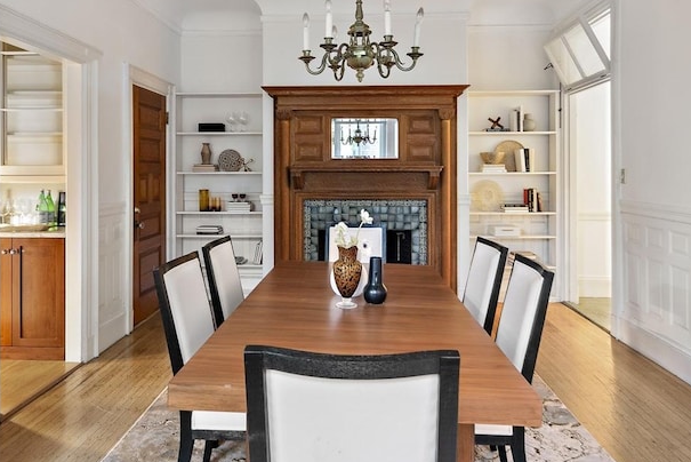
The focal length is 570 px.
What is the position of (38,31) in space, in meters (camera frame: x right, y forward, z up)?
(-1.75, 3.24, 1.13)

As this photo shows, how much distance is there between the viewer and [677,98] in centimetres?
355

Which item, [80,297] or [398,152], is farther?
[398,152]

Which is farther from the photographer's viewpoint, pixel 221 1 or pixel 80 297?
pixel 221 1

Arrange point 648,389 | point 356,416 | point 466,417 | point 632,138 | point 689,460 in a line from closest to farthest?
1. point 356,416
2. point 466,417
3. point 689,460
4. point 648,389
5. point 632,138

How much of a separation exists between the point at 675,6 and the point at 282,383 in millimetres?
3676

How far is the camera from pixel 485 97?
19.1ft

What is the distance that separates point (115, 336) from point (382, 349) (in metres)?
3.30

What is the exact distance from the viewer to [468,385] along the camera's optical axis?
1385mm

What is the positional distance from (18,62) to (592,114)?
17.7 feet

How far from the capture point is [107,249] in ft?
13.9

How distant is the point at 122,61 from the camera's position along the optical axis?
443 centimetres

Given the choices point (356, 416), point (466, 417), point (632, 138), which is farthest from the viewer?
point (632, 138)

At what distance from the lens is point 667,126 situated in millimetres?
3676

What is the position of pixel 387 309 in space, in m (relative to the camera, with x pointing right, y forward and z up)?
(0.17, 2.27, -0.31)

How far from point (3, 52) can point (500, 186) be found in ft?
14.9

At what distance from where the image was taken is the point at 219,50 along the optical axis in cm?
595

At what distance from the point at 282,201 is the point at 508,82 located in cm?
260

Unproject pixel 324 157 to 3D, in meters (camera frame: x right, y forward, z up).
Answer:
(-0.19, 5.33, 0.69)

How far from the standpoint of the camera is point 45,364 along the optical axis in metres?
3.79

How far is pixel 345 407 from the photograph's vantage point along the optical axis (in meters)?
1.09

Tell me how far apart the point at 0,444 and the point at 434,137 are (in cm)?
407
